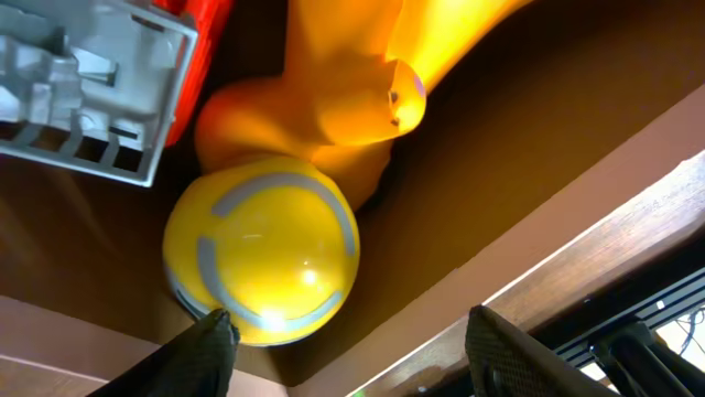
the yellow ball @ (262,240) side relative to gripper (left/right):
Left
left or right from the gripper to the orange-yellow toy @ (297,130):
Left
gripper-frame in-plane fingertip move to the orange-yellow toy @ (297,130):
Left 2 centimeters, then up 4 centimeters
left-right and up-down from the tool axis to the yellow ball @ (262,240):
Left 2 centimeters, then up 2 centimeters
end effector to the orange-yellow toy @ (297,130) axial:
3 centimeters
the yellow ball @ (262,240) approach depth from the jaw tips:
1 centimeter
